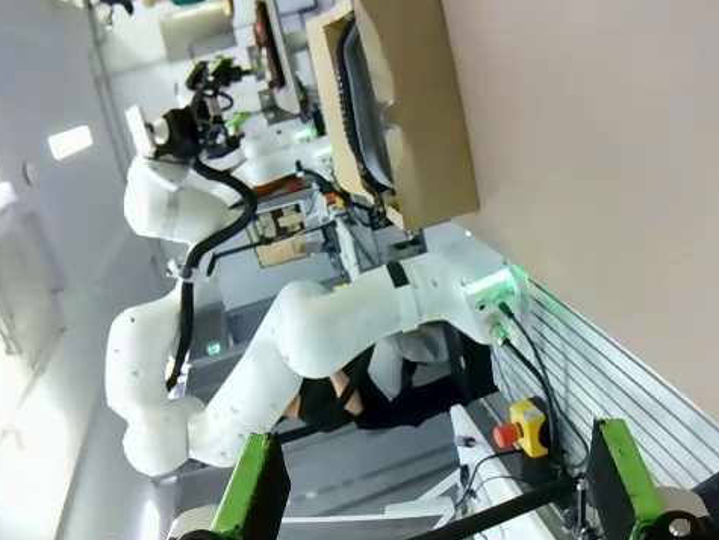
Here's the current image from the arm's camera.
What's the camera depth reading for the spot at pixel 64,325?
3.17 m.
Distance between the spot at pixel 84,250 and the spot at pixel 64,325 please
0.85 m.
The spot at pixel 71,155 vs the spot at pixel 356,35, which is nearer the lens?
The spot at pixel 356,35.
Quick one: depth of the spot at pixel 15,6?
3.18 m.
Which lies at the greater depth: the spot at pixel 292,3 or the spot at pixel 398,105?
The spot at pixel 292,3.
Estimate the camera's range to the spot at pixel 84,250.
3.83 m.
